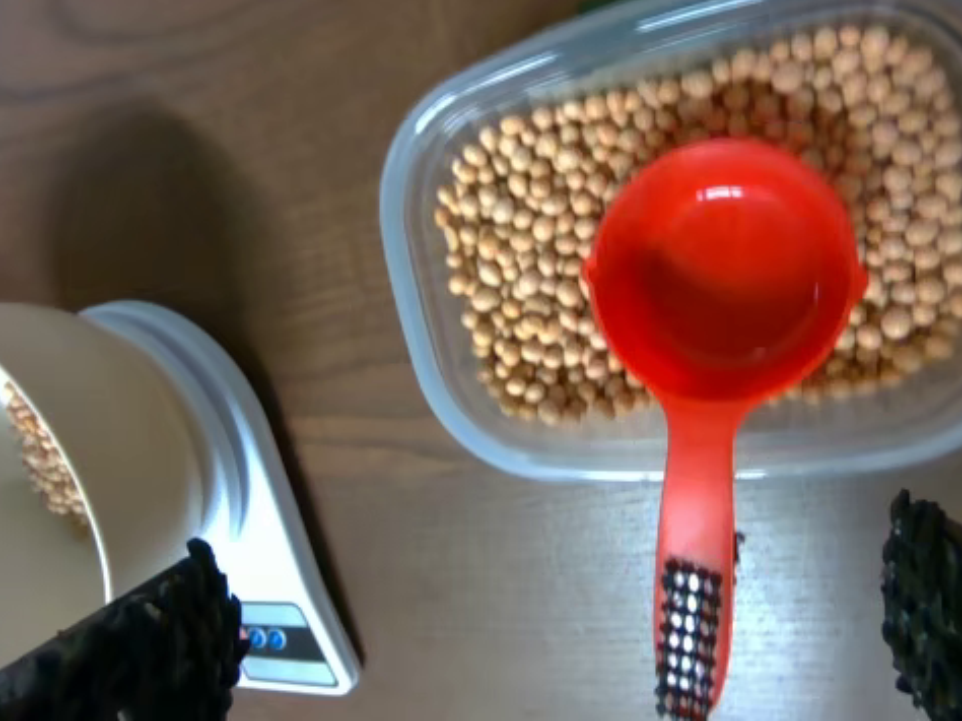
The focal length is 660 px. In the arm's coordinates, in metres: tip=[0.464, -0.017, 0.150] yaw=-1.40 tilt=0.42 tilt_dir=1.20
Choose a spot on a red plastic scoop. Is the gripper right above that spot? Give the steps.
Red plastic scoop: pixel (725, 273)
Spot straight below the gripper: (655, 422)
Error right in the picture ≈ 0.014 m
Error up in the picture ≈ 0.038 m
Picture right, in the arm's axes = (cos(yaw), sin(yaw)) = (cos(-1.40), sin(-1.40)) = (0.170, -0.985)
Picture up, in the arm's axes = (-sin(yaw), cos(yaw)) = (0.985, 0.170)
Move = error right × picture right + error up × picture up = 0.014 × (0.170, -0.985) + 0.038 × (0.985, 0.170) = (0.040, -0.007) m
Target = tip + move = (0.464, -0.017) + (0.040, -0.007) = (0.504, -0.024) m
Distance to move = √(0.040² + (-0.007)²) = 0.041 m
Lined up (within 0.02 m)? 0.041 ≥ 0.02, so no
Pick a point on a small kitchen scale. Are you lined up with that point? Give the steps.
Small kitchen scale: pixel (301, 661)
Spot straight below the gripper: (655, 422)
Error right in the picture ≈ -0.192 m
Error up in the picture ≈ -0.175 m
Picture right, in the arm's axes = (cos(yaw), sin(yaw)) = (cos(-1.40), sin(-1.40)) = (0.170, -0.985)
Picture up, in the arm's axes = (-sin(yaw), cos(yaw)) = (0.985, 0.170)
Move = error right × picture right + error up × picture up = -0.192 × (0.170, -0.985) + (-0.175) × (0.985, 0.170) = (-0.205, 0.159) m
Target = tip + move = (0.464, -0.017) + (-0.205, 0.159) = (0.259, 0.142) m
Distance to move = √((-0.205)² + 0.159²) = 0.259 m
Lined up (within 0.02 m)? 0.259 ≥ 0.02, so no
